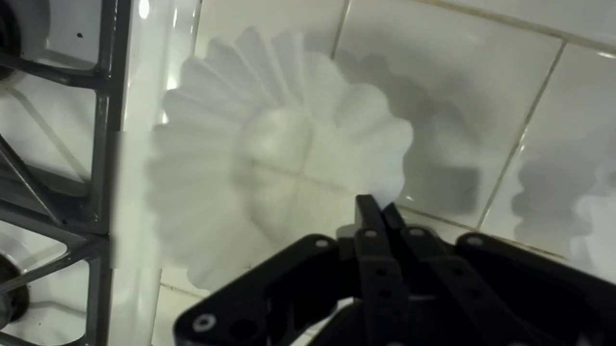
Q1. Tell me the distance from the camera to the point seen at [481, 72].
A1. Approximately 189mm.

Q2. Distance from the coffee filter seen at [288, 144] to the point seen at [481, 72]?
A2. The distance is about 114mm.

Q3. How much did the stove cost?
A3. The photo can't show what the stove cost.

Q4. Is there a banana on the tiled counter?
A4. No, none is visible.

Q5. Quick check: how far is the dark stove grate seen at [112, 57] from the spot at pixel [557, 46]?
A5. They're about 250mm apart.

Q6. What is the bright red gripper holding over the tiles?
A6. The gripper is black, not red.

